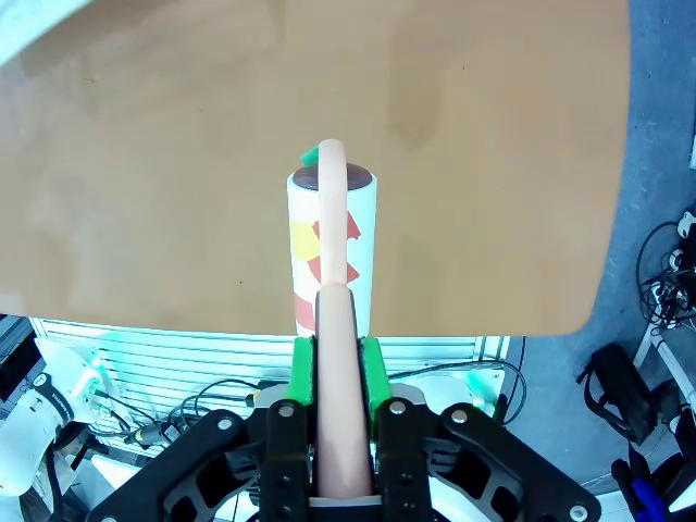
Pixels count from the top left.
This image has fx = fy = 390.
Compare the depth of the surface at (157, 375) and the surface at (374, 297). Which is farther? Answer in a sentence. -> Comparing the surface at (374, 297) and the surface at (157, 375), the more distant object is the surface at (157, 375).
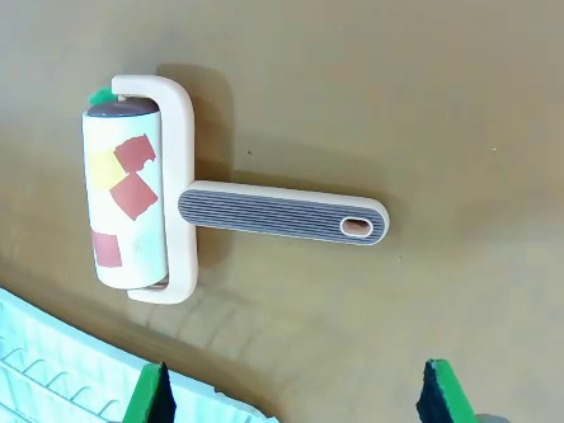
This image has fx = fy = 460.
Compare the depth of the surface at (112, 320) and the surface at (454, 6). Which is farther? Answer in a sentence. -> Comparing the surface at (454, 6) and the surface at (112, 320), the more distant object is the surface at (112, 320).
